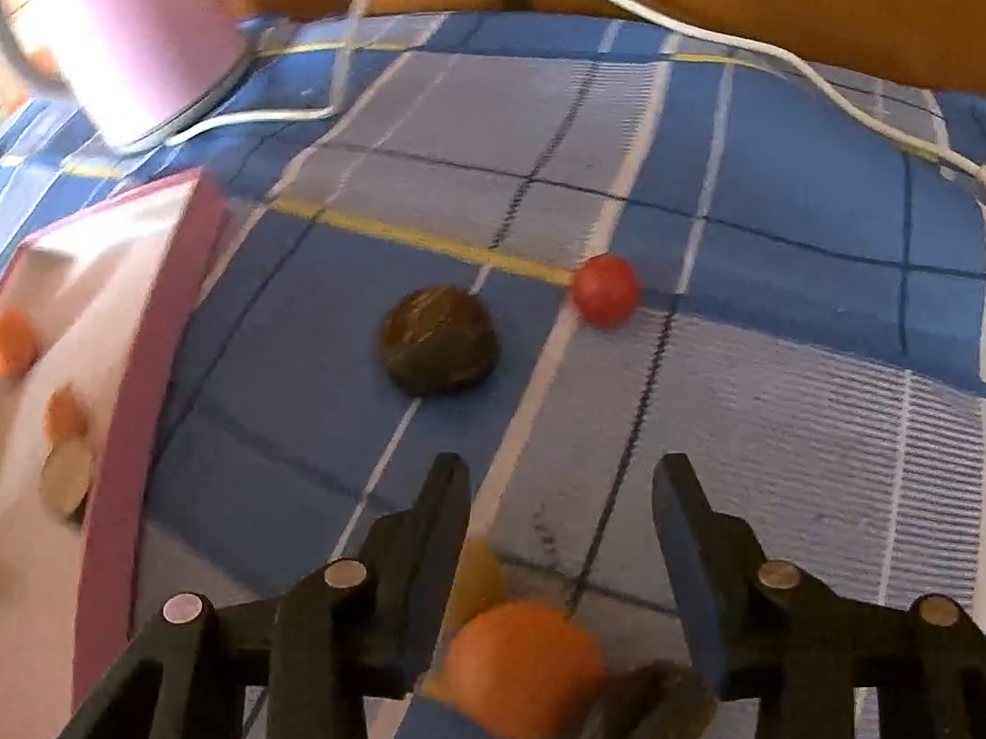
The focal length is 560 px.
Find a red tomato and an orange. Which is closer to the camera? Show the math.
Red tomato: pixel (605, 284), depth ≈ 19.6 cm
Orange: pixel (524, 670), depth ≈ 11.0 cm
Depths: 11.0 < 19.6
Answer: orange
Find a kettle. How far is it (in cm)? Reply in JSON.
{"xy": [140, 30], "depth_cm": 26.6}
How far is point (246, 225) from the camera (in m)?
0.254
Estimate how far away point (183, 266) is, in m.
0.218
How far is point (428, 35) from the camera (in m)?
0.349
